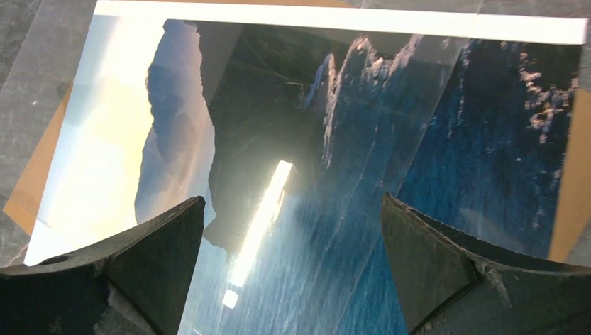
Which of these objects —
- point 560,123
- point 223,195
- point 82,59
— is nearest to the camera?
point 560,123

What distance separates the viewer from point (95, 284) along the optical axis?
0.068m

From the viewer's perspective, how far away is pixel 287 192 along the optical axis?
0.220 m

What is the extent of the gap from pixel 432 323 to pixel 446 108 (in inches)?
5.79

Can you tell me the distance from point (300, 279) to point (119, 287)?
0.149 meters

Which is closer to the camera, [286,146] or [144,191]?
[286,146]

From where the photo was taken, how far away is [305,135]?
0.222m

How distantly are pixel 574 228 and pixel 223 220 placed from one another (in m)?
0.219

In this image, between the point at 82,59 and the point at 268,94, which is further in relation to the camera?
the point at 82,59

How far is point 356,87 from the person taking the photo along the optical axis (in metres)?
0.216

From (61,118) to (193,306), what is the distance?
0.221 meters

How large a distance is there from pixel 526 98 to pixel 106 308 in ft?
0.756

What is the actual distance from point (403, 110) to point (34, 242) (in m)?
0.340

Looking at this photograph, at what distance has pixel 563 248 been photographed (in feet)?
0.564

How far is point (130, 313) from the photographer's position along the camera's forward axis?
82 mm

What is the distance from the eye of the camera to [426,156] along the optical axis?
0.197 metres

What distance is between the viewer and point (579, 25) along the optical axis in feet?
0.605

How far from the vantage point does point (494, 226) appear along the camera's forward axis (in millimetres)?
182

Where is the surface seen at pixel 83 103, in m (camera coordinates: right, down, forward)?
(-0.199, -0.060, 0.285)

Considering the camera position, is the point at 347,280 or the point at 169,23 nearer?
the point at 347,280

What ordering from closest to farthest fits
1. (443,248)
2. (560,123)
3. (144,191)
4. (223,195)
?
(443,248)
(560,123)
(223,195)
(144,191)

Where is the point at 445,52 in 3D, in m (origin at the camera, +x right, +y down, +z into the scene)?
(0.099, -0.076, 0.202)

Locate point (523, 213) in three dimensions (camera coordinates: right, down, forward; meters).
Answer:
(0.134, 0.027, 0.179)
